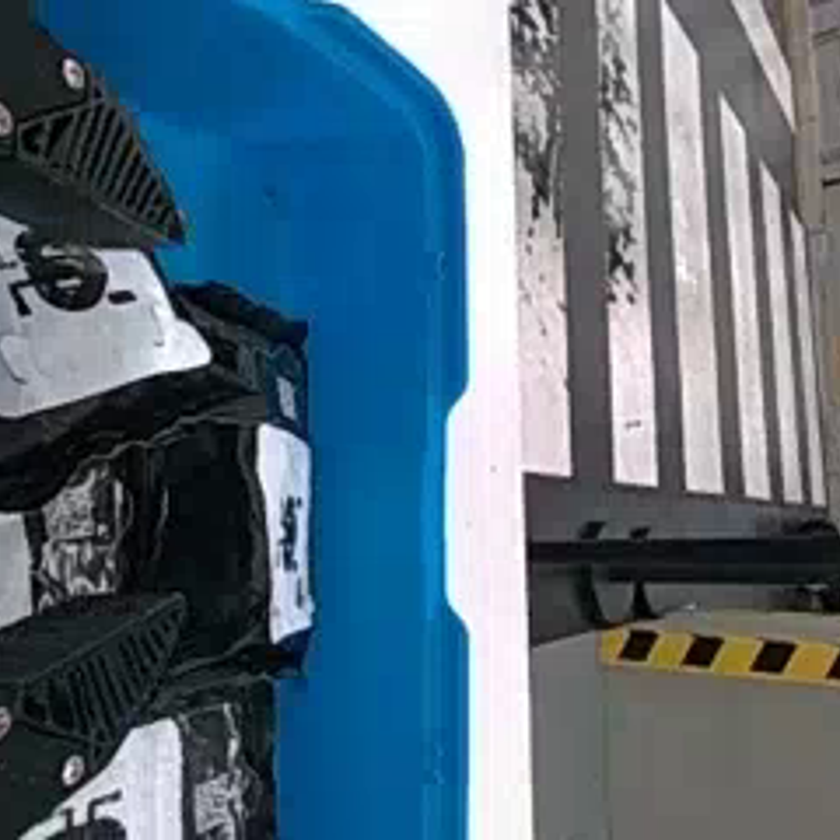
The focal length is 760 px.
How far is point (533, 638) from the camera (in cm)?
192.7
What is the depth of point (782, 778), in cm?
190.2
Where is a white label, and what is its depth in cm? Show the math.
Location: (281, 446)
Endpoints: (282, 431), (287, 634)
Apparent size = √((287 - 282)² + (634 - 431)²) = 203 px
True size ≈ 6.4 cm
Depth = focal length × true size / apparent size = 760 × 6.4 / 203 = 24.0 cm
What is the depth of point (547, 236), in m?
2.25
